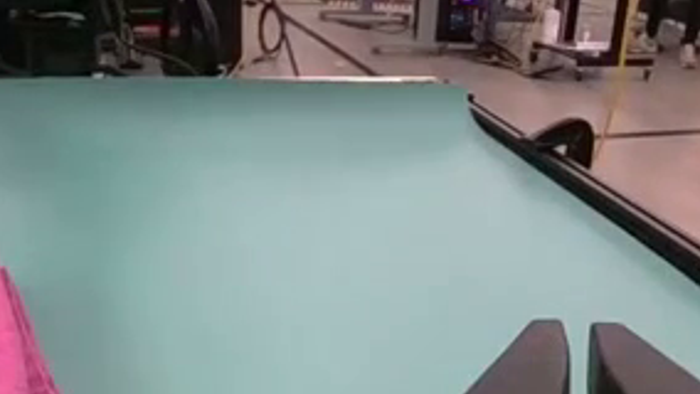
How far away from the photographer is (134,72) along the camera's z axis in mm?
824

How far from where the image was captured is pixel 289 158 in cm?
64.2

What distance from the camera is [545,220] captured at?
0.56 m

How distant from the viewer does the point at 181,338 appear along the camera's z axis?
418 millimetres

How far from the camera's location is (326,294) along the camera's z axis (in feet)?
1.51

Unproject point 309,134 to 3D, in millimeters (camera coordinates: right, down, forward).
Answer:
(-31, -53, 696)

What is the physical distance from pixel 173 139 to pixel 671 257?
1.287 feet

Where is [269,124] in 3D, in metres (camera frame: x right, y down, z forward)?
(-0.064, -0.062, 0.708)

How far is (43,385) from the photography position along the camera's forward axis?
0.35 m

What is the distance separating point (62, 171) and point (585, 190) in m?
0.38

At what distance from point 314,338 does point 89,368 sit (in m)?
0.10

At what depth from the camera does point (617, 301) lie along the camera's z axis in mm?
459

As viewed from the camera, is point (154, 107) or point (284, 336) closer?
point (284, 336)

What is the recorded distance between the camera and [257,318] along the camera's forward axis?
437 mm

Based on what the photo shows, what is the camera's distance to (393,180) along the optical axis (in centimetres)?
61.3

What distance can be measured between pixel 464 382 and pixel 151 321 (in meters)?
0.16

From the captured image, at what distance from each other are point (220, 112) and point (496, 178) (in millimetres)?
255

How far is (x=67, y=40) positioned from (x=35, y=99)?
0.184 feet

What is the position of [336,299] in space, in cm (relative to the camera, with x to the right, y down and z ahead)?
(-0.6, 5.8, 45.8)
